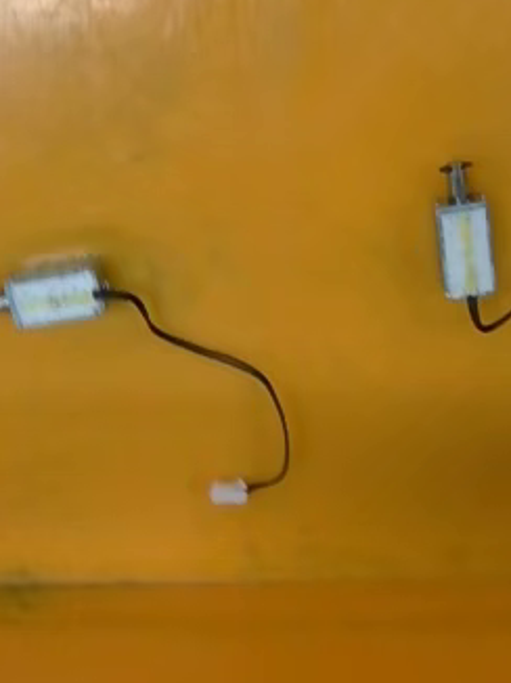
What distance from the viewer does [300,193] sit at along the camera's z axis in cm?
18.4

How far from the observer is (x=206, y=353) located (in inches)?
7.78

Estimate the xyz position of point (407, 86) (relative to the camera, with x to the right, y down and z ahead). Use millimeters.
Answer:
(32, -54, 175)

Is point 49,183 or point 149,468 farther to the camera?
point 149,468

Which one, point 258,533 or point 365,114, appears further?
point 258,533

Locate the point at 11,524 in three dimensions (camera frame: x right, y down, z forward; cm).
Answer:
(-6.4, 4.8, 21.8)

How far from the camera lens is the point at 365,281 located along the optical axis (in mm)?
189

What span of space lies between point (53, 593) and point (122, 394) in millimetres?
62

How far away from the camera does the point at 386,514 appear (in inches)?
8.22

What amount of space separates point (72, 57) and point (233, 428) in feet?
0.30

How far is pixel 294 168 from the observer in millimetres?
182

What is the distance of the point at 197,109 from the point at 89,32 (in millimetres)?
27

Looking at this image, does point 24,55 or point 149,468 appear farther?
point 149,468

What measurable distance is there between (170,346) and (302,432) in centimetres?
3.9

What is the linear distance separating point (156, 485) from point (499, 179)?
0.11 meters

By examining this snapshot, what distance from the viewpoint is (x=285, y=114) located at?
17.8 cm

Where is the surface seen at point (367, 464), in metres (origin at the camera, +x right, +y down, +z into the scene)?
(0.028, 0.031, 0.204)

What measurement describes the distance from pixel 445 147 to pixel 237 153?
45 millimetres

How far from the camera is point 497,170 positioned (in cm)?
17.9

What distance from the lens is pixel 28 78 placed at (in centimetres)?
18.0

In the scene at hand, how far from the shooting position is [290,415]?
20.2cm
